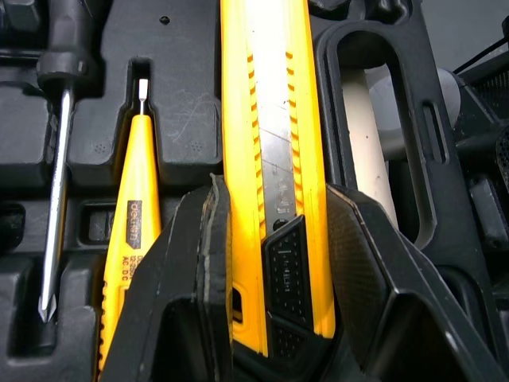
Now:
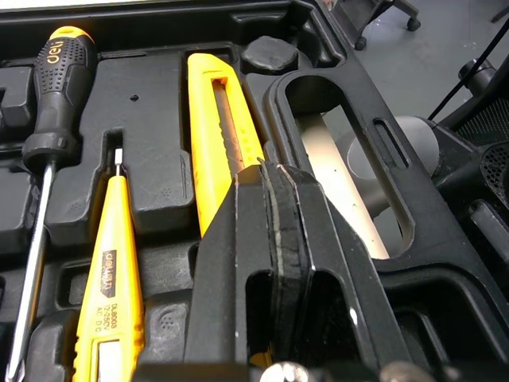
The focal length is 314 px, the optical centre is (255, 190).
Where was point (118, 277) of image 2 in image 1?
[143, 229]
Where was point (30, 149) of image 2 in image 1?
[47, 71]
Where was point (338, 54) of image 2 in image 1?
[402, 6]
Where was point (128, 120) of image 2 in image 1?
[157, 49]
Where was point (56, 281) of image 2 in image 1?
[77, 218]
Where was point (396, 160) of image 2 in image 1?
[435, 152]
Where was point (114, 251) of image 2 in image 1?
[140, 202]
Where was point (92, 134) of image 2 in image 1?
[116, 60]
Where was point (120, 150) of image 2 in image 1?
[145, 82]
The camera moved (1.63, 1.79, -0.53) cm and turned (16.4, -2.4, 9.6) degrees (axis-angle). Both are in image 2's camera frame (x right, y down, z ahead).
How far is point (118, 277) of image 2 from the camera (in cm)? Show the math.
In image 1: (143, 229)
Lens distortion: small
Corrected for the turn = (143, 229) rotated by (-16.4, 2.4, -9.6) degrees = (165, 344)
Disparity in y = 344 - 277 = 67 px
Pixels from centre = 344 - 190 = 154 px
Depth = (focal length * move down - pixels from centre * move ahead) / disparity = (314 * 1.79 - 154 * (-0.53)) / 67 = (562.06 - (-81.62)) / 67 = 643.68 / 67 = 9.6 cm
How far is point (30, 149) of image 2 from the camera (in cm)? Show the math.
In image 1: (47, 71)
Lens distortion: small
Corrected for the turn = (47, 71) rotated by (-16.4, 2.4, -9.6) degrees = (66, 199)
Disparity in y = 199 - 149 = 50 px
Pixels from centre = 199 - 190 = 9 px
Depth = (focal length * move down - pixels from centre * move ahead) / disparity = (314 * 1.79 - 9 * (-0.53)) / 50 = (562.06 - (-4.77)) / 50 = 566.83 / 50 = 11.3 cm
